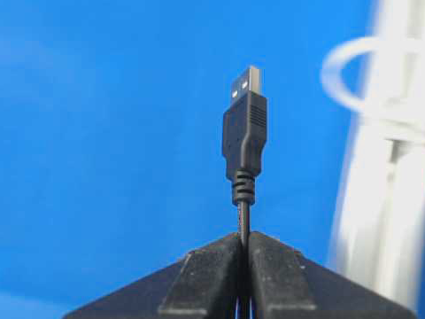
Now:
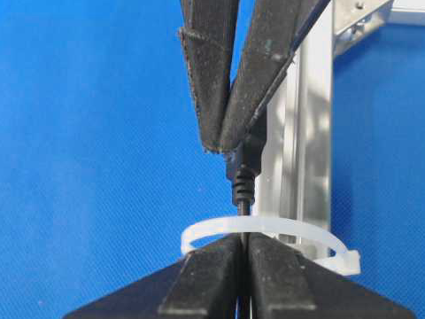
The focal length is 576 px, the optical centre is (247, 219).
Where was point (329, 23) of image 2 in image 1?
out of view
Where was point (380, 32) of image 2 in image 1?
out of view
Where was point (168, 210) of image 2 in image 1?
[290, 79]
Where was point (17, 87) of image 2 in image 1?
out of view
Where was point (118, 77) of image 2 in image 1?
out of view
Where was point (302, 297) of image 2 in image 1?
on the gripper
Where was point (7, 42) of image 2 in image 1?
out of view
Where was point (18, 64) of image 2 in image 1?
out of view
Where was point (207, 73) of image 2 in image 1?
moved
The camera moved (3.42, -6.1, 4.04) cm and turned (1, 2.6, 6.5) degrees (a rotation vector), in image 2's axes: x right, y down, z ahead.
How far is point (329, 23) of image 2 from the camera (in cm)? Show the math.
Same point in image 1: out of view, so can't triangulate
Depth ≈ 25.3 cm
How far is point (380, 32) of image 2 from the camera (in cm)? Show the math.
Same point in image 1: out of view, so can't triangulate
Depth ≈ 28.8 cm
